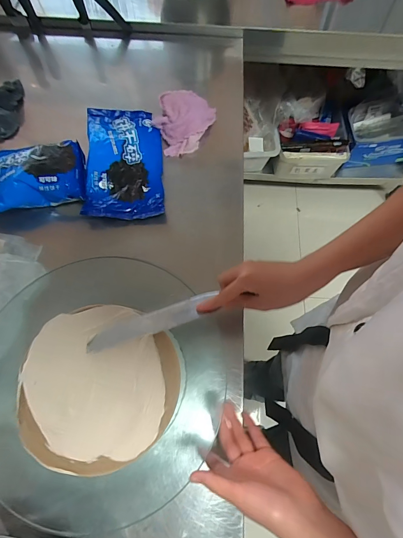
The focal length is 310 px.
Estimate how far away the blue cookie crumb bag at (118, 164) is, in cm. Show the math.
Edge pixels: (123, 110), (123, 220)
True size ≈ 21.4 cm
Apparent size = 220 - 110 = 110 px
Depth = focal length * true size / apparent size = 310 * 21.4 / 110 = 60.3 cm
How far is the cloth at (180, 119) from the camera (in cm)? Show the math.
Edge pixels: (181, 90), (181, 156)
True size ≈ 13.5 cm
Apparent size = 156 - 90 = 66 px
Depth = focal length * true size / apparent size = 310 * 13.5 / 66 = 63.4 cm
